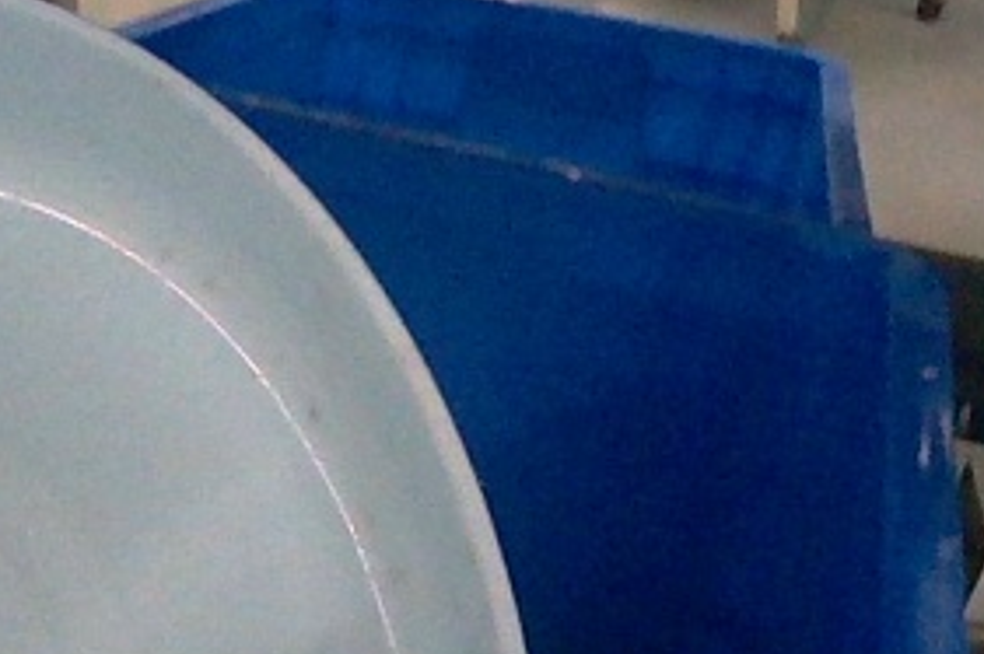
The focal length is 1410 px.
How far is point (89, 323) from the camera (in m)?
0.126
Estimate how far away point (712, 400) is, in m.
0.425
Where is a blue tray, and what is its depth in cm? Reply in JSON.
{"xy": [639, 103], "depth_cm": 84.8}
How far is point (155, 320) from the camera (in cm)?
12.3
